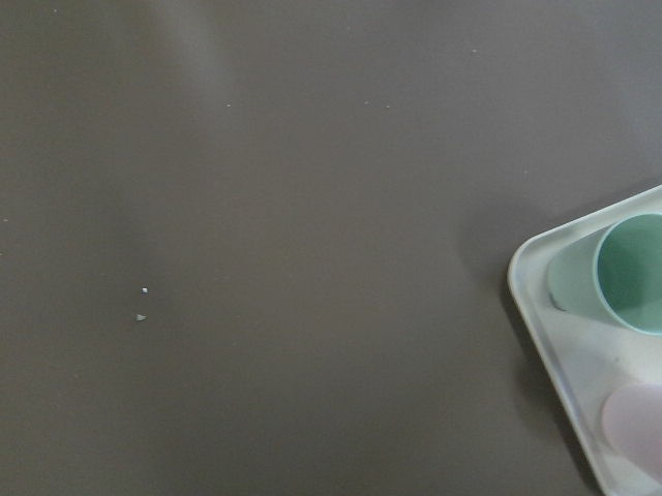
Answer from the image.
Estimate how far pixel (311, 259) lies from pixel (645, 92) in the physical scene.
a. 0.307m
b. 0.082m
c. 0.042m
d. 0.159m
a
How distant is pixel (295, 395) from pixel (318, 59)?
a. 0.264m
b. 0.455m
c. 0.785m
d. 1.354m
a
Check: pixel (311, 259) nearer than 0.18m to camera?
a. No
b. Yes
a
